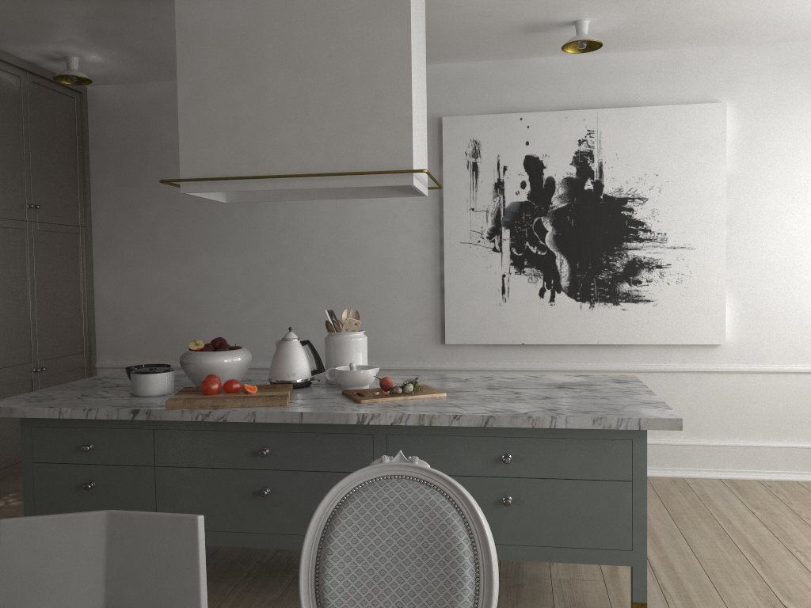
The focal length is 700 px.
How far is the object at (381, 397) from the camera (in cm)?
254.8
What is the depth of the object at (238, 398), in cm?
249.2
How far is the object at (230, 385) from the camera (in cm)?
247.6
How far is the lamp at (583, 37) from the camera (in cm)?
342.6
